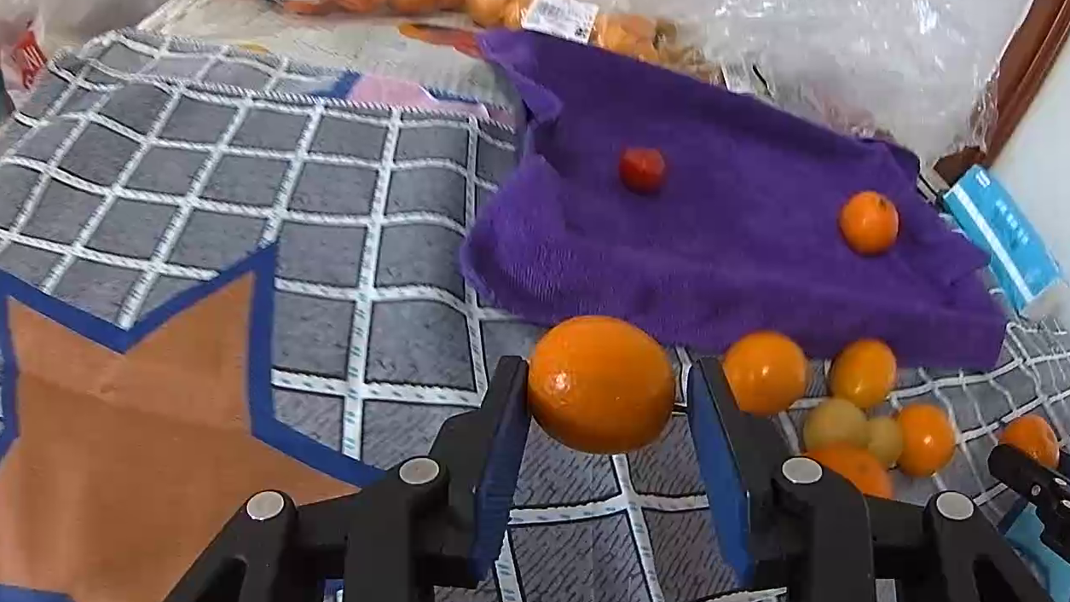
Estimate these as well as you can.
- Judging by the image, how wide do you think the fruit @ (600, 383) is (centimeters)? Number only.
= 3.1
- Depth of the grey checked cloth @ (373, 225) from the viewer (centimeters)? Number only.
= 19.4
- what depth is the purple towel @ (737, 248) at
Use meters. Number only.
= 0.277
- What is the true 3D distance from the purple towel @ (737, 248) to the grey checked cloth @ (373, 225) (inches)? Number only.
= 7.2
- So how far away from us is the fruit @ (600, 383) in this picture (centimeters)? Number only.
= 10.4
